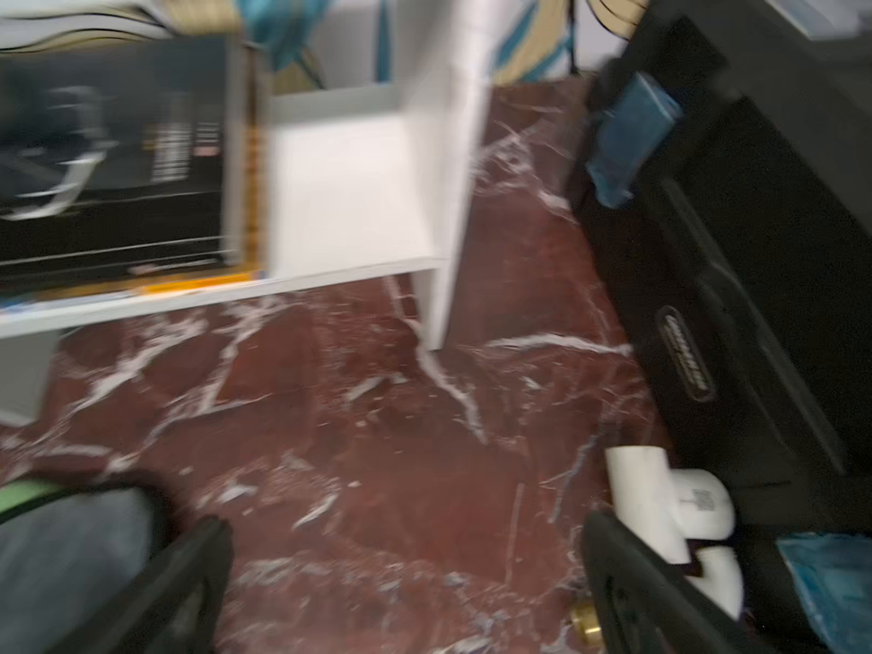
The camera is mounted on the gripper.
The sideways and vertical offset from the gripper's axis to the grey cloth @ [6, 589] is 24.3 centimetres to the left and 14.5 centimetres down.
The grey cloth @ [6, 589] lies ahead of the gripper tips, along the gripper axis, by 6.6 centimetres.
